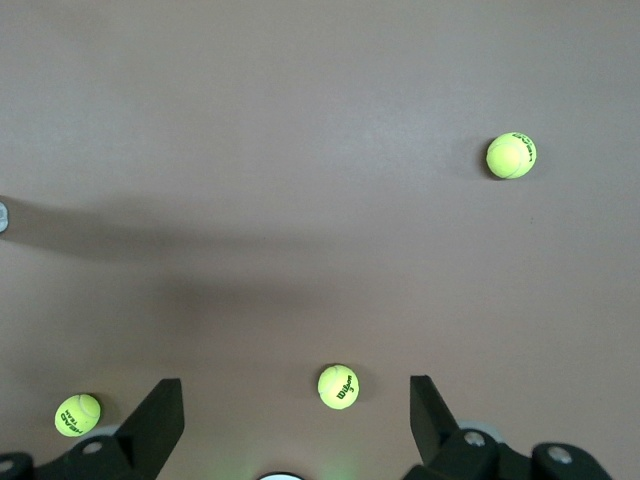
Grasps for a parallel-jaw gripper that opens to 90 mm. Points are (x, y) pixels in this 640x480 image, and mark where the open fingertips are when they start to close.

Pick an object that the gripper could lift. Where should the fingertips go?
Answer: [[506, 127], [510, 184]]

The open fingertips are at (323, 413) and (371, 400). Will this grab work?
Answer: No

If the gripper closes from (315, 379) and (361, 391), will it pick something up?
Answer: Yes

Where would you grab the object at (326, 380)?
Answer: [[312, 384], [364, 386]]

